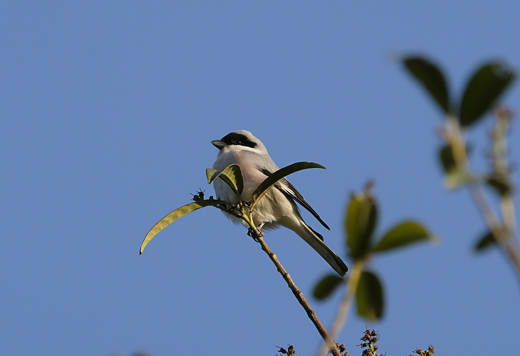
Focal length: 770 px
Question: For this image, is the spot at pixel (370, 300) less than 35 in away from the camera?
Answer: Yep.

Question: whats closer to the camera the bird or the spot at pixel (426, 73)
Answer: spot at pixel (426, 73)

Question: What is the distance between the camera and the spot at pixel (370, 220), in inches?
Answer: 16.4

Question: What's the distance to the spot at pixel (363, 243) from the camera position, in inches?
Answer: 16.4

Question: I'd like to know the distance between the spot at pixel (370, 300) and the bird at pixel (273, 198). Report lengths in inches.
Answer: 17.5

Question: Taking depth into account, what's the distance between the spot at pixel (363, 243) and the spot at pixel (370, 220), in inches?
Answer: 0.5

